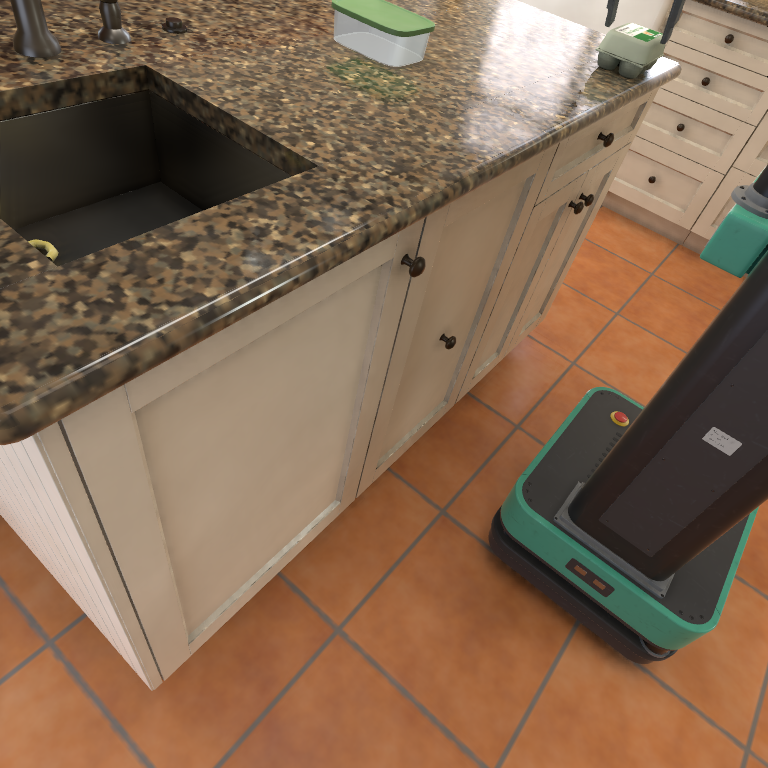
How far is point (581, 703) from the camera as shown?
120.5 centimetres

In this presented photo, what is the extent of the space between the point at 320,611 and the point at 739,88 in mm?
2409

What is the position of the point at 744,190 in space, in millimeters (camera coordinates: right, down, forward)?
(534, -286, 838)

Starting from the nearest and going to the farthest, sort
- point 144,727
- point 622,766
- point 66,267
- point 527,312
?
point 66,267 → point 144,727 → point 622,766 → point 527,312

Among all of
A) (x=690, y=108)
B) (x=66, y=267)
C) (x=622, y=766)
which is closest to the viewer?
(x=66, y=267)

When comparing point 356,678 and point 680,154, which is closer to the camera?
point 356,678

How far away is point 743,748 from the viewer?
47.20 inches

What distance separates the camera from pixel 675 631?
1106 mm

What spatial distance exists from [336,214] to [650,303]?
1.99 metres

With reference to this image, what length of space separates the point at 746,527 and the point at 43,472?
1.38m

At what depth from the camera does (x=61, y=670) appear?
3.563 ft

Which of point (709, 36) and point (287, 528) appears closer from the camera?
point (287, 528)

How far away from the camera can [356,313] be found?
80.3 centimetres

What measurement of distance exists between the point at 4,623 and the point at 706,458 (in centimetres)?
133.7

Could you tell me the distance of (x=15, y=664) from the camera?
1080 mm

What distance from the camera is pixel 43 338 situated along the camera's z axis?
45.1 cm

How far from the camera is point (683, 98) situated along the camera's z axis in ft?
7.53

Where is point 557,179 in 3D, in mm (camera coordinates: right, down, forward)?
(351, -414, 1147)

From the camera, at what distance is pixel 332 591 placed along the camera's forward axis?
1277 millimetres

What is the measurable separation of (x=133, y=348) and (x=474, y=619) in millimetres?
1082

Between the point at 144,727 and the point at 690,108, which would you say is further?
the point at 690,108

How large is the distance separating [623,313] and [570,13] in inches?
50.72

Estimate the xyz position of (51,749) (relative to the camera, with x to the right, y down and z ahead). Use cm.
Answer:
(-58.9, 64.7, 100.3)
